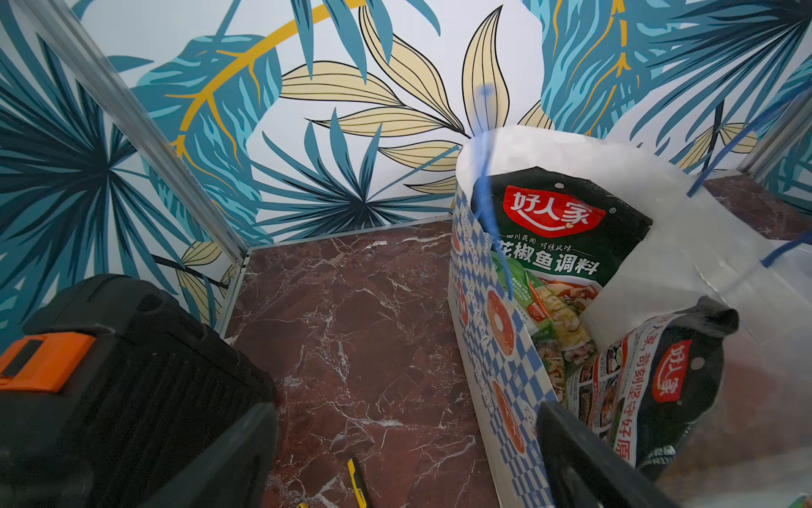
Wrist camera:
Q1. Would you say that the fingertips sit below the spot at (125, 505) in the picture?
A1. no

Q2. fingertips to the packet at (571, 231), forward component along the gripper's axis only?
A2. 24.3cm

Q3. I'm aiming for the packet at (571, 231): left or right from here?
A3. right

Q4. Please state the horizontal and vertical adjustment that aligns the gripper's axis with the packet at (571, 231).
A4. 19.3cm right, 4.1cm down

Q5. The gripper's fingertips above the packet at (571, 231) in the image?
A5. no

